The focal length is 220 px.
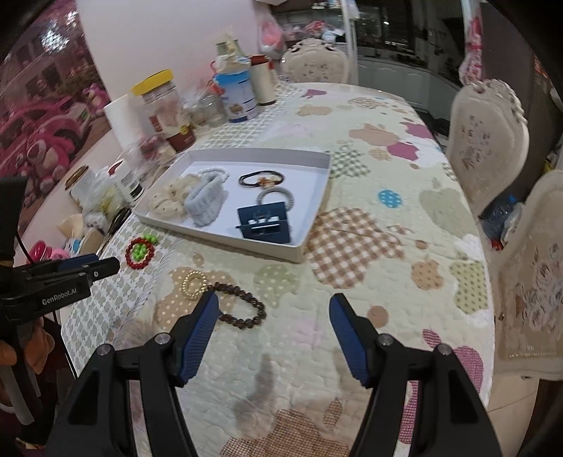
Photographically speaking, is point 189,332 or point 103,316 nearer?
point 189,332

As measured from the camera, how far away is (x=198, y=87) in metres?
0.606

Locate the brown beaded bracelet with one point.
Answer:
(241, 306)

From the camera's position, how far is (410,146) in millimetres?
388

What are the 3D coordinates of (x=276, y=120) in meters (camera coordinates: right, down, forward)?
(0.012, -0.346, 0.551)

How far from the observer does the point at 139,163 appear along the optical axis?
45.7 cm

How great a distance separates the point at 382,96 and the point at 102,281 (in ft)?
3.438

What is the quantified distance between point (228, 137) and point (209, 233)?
369mm

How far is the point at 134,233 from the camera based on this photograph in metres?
0.362

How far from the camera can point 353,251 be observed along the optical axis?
0.263 metres

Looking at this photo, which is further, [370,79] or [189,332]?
[370,79]

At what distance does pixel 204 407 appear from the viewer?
174mm

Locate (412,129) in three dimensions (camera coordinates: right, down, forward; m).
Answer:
(0.384, -0.305, 0.438)

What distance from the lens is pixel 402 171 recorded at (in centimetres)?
34.2

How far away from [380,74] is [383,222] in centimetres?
322.6

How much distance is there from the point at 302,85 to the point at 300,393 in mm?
1036

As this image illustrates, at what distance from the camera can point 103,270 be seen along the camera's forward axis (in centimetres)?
16.3

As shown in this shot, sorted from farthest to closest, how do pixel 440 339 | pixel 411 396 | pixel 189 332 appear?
1. pixel 440 339
2. pixel 411 396
3. pixel 189 332
